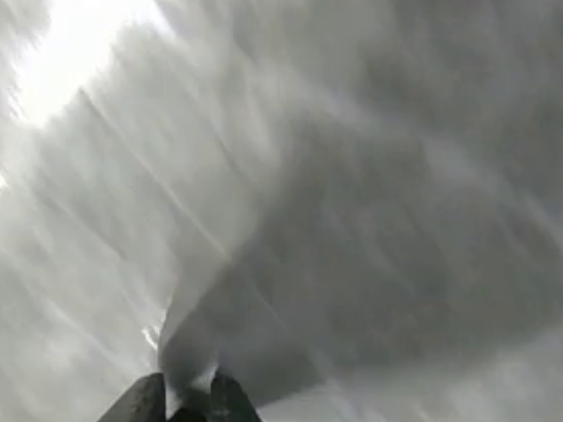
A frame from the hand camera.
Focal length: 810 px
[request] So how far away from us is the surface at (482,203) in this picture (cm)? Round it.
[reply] 11 cm
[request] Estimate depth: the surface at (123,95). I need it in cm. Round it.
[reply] 12 cm
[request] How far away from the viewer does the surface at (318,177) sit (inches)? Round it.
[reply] 5 in
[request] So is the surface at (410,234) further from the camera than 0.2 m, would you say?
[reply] No
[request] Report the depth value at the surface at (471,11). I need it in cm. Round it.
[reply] 10 cm
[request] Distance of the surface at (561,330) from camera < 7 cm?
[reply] No
